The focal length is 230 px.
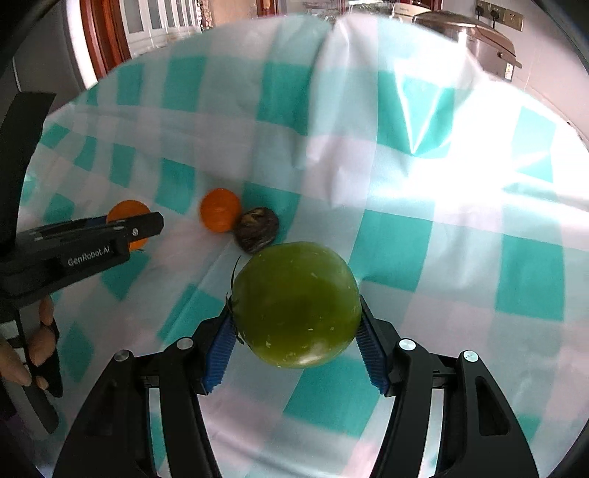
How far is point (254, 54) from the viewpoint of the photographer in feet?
0.436

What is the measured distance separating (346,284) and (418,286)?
7.6 centimetres

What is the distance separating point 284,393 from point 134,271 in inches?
6.99

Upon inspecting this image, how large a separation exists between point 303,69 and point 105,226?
166 millimetres

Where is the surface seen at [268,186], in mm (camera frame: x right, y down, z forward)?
(-26, -53, 202)

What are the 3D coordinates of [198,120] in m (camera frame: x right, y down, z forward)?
(-0.091, -0.116, 0.176)

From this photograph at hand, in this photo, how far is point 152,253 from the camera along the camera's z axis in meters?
0.193

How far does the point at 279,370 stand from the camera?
0.453 feet

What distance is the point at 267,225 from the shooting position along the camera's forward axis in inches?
7.27

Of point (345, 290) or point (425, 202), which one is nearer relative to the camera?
point (345, 290)

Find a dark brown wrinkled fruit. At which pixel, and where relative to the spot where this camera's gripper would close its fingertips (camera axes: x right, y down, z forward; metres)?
[257, 230], offset (-0.033, -0.048, 0.054)

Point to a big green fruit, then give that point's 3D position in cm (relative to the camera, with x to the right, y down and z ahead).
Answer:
(297, 304), at (0.0, 2.2, 8.1)

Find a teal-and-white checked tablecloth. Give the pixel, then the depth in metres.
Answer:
(422, 239), 0.147 metres

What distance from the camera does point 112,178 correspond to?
238 millimetres

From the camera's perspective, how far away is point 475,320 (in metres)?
0.096

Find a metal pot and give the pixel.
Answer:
[485, 35]

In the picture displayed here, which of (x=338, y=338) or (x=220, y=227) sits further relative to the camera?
(x=220, y=227)

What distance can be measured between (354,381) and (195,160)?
23.8 cm

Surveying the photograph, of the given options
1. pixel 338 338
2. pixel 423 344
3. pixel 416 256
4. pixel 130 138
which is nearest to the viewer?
pixel 338 338

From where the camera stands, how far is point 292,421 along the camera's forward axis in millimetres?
116

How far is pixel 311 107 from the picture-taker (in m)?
0.148

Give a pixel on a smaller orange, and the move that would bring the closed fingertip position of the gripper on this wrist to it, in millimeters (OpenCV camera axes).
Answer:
[219,209], offset (-66, -66, 55)
